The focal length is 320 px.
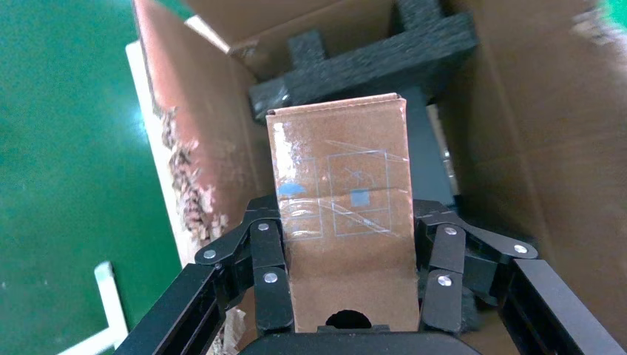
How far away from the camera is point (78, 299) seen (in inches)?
20.16

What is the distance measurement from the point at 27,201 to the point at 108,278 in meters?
0.188

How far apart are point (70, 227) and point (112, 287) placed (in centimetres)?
11.8

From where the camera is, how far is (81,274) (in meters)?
0.509

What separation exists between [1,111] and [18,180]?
0.114 m

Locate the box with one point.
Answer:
(344,214)

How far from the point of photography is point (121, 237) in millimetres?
496

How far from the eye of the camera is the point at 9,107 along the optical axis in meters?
0.514

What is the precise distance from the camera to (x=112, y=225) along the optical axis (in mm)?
498

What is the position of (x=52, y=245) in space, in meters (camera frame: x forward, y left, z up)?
(0.515, 0.424, -0.103)

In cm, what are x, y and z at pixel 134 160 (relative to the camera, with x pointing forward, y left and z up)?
(48.9, 27.5, 3.2)

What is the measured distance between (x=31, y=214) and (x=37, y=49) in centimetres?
26.3

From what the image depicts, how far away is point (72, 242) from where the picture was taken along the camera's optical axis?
20.05 inches

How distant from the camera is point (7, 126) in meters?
0.516

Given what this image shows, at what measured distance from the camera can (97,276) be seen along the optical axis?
0.501 meters
